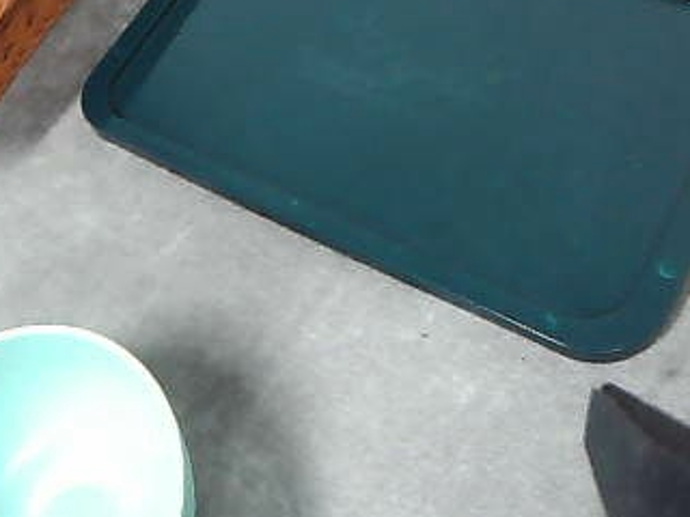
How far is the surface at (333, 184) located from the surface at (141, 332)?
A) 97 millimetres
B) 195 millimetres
A) 97 millimetres
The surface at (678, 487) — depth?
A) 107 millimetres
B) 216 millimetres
A) 107 millimetres
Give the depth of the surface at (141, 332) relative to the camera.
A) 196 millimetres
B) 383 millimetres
B) 383 millimetres
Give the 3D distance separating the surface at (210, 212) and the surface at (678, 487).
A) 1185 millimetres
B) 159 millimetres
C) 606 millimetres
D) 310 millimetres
D) 310 millimetres
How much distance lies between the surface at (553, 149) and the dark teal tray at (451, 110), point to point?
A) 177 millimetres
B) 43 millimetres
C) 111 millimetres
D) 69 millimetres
B) 43 millimetres
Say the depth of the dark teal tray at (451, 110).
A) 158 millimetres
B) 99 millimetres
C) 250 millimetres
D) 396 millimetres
D) 396 millimetres
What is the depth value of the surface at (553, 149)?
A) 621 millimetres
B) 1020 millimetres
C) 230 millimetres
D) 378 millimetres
D) 378 millimetres
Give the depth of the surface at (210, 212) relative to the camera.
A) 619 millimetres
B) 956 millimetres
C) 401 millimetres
C) 401 millimetres
